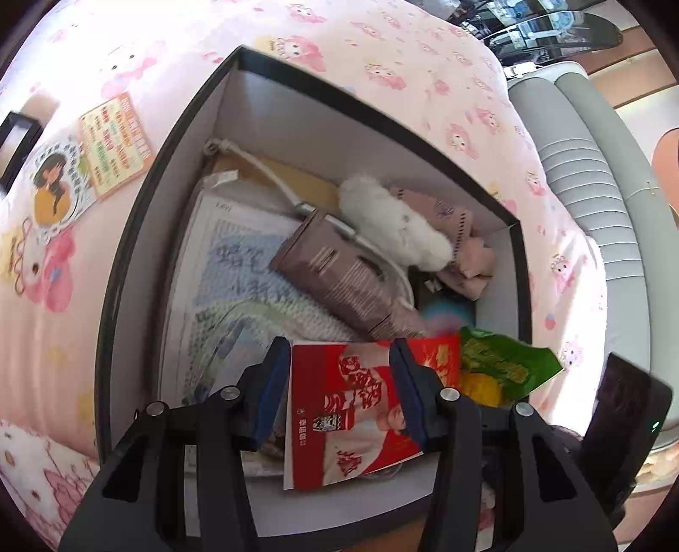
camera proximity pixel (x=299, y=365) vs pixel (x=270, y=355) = pixel (x=270, y=355)
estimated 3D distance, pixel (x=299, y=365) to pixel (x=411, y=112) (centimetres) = 38.2
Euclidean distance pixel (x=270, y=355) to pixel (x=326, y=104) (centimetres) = 14.2
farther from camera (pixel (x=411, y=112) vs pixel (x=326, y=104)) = pixel (x=411, y=112)
